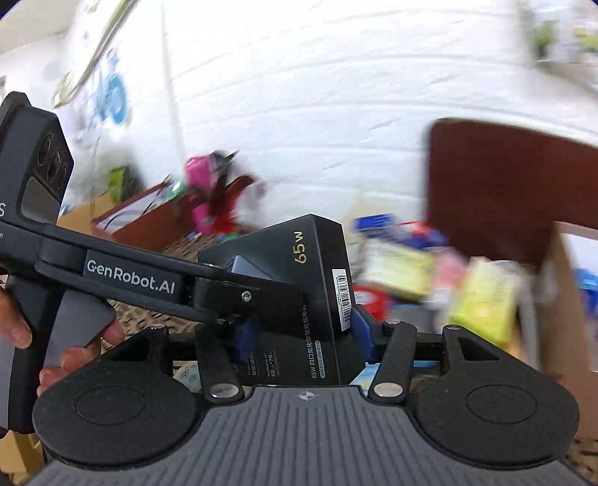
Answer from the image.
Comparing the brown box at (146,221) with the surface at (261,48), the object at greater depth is the brown box at (146,221).
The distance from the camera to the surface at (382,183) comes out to 18 inches.
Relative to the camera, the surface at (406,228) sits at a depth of 14 inches.
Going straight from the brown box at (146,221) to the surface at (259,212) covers 11 inches.
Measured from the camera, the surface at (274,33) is 17 inches away.
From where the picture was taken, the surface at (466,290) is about 11 inches away.
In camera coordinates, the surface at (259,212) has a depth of 26 inches.
